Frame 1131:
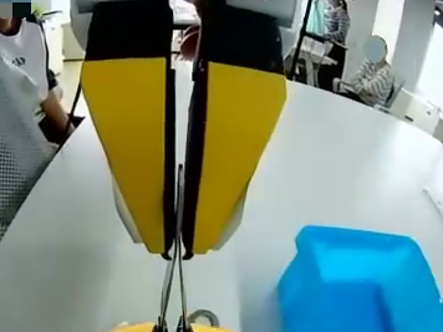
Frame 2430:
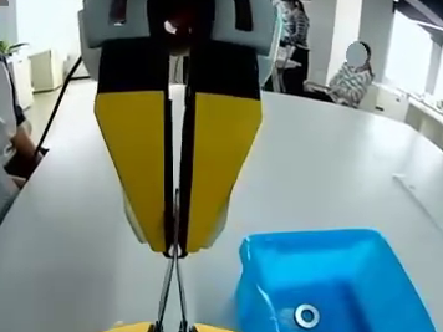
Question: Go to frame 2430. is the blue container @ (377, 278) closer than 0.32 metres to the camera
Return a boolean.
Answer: true

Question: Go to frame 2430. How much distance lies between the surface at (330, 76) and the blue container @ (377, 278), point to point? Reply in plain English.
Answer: The direct distance between the surface at (330, 76) and the blue container @ (377, 278) works out to 4.551 metres.

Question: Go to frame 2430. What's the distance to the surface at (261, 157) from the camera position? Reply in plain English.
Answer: The camera's distance to the surface at (261, 157) comes out to 0.374 metres.

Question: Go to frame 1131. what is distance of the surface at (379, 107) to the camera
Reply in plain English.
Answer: The estimated depth of the surface at (379, 107) from the camera is 1.935 metres.

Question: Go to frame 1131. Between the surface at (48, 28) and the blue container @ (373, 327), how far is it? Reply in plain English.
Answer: Going straight from the blue container @ (373, 327) to the surface at (48, 28) covers 3.578 metres.

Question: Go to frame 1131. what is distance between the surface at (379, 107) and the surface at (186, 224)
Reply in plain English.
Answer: The surface at (379, 107) and the surface at (186, 224) are 2.387 metres apart.

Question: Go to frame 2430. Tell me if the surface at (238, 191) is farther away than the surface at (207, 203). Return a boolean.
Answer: true

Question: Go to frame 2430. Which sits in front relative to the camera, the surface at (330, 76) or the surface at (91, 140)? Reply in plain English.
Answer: Of the surface at (330, 76) and the surface at (91, 140), the shallower in depth is the surface at (91, 140).

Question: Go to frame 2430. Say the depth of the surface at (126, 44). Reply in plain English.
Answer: The distance between the lens and the surface at (126, 44) is 0.075 metres.

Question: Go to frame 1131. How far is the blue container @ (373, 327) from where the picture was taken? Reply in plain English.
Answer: The camera sees the blue container @ (373, 327) at a depth of 0.150 metres.

